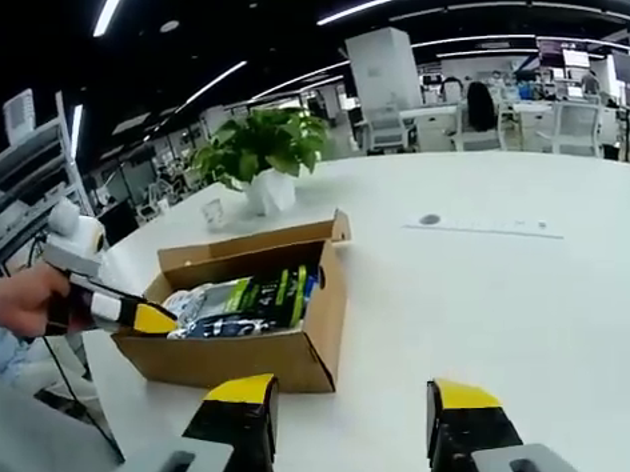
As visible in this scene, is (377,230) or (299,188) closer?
(377,230)

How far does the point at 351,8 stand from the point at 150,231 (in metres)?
4.084

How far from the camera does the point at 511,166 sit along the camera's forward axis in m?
0.656

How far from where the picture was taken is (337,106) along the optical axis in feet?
18.338

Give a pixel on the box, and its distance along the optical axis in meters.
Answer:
(251, 354), 0.228 meters

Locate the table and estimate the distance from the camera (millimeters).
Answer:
(551, 307), 224 millimeters

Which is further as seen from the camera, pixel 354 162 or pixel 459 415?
pixel 354 162

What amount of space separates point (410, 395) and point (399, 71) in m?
5.760

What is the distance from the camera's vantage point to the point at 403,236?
0.469 m

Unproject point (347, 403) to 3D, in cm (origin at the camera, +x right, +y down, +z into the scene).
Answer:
(2.6, 15.2, 22.4)

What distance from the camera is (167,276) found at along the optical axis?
41.6 centimetres

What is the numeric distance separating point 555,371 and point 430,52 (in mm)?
6892

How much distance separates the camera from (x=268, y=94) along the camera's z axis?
568.7 centimetres

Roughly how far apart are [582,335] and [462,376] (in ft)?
0.464

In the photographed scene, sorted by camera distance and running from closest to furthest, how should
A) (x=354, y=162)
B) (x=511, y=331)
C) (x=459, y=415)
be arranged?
(x=459, y=415)
(x=511, y=331)
(x=354, y=162)

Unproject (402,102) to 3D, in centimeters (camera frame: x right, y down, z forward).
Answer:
(161.2, -263.1, 484.8)

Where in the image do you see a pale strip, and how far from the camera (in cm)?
(485, 227), 41.4 cm

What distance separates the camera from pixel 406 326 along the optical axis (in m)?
0.288

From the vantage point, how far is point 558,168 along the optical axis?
560 mm

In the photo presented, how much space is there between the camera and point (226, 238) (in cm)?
74.0
